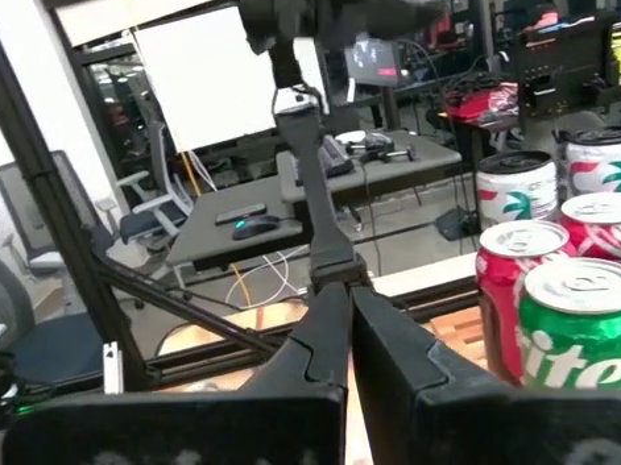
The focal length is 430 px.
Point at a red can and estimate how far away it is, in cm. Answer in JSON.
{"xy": [524, 243], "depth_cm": 28.1}
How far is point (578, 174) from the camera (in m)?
0.342
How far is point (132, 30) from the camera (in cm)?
301.3
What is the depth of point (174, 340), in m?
0.819
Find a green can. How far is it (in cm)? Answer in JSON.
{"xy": [588, 314], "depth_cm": 21.0}
